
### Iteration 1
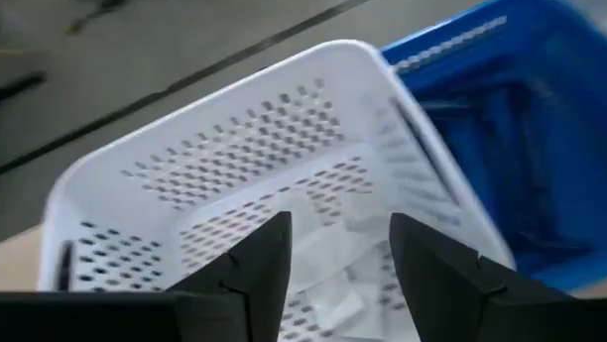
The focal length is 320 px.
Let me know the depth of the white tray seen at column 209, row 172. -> about 8.7in

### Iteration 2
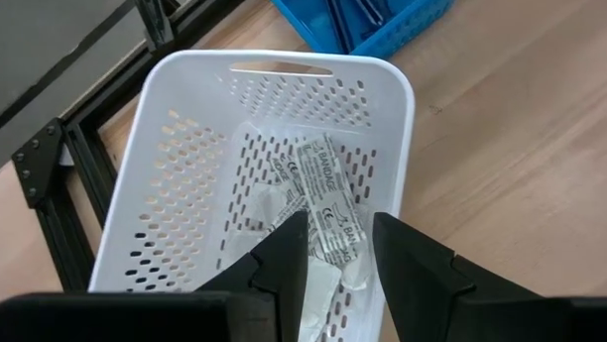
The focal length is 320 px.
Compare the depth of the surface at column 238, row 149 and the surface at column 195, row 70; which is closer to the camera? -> the surface at column 195, row 70
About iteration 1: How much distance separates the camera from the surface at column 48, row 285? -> about 6.1in
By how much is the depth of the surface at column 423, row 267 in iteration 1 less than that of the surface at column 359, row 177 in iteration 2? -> 5.6in
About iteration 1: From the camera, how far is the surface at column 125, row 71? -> about 77.5in
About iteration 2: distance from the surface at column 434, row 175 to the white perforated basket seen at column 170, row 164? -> about 6.7in
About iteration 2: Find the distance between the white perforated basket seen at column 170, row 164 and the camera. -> about 8.0in
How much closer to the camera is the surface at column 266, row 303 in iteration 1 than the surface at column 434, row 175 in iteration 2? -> 5.4in
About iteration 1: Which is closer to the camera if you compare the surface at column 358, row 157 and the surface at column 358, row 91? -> the surface at column 358, row 91
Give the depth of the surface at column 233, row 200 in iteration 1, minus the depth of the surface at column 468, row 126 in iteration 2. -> 1.3in
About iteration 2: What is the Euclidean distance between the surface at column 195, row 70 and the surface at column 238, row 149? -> about 3.1in
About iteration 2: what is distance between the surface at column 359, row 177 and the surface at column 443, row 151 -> about 2.3in
